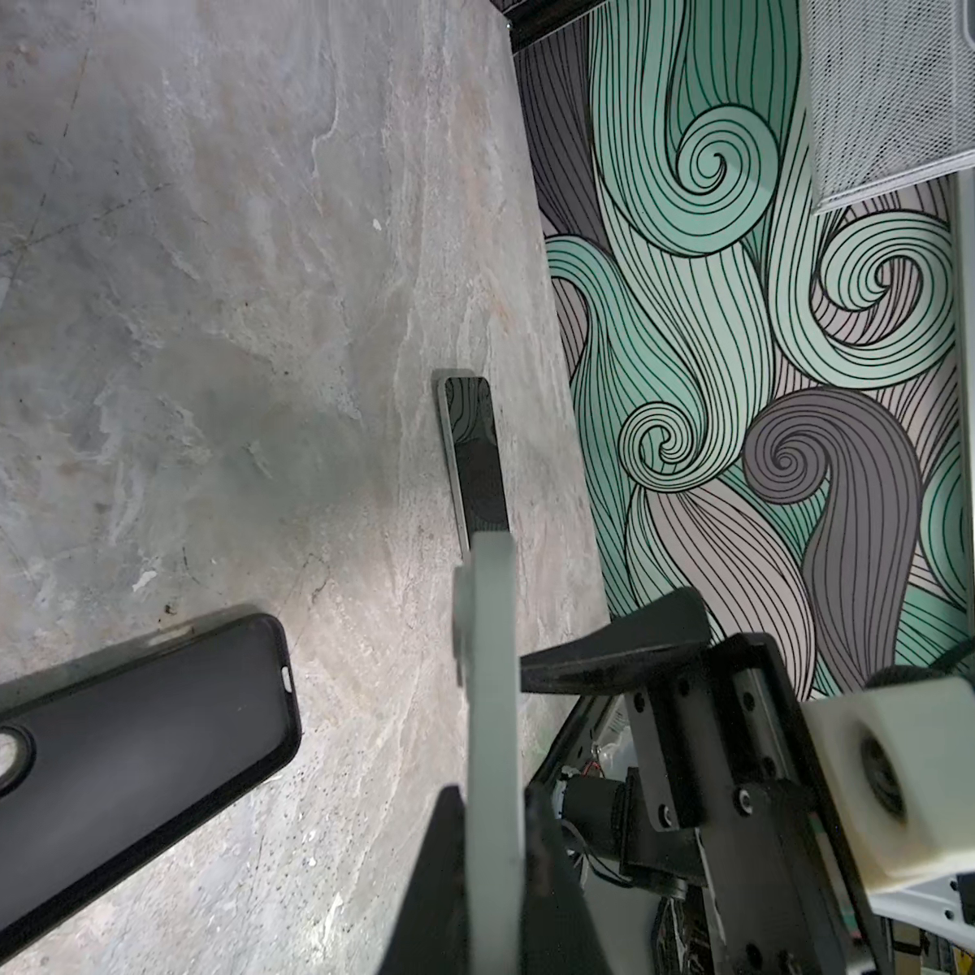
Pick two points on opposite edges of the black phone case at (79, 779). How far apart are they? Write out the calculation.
Physical span ≈ 7.6 cm
Opposite edges: (47, 696), (119, 880)
Span in the image = sqrt((119 - 47)^2 + (880 - 696)^2) = 198 px
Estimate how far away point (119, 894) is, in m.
0.218
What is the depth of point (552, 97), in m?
0.688
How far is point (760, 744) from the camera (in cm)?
18.7
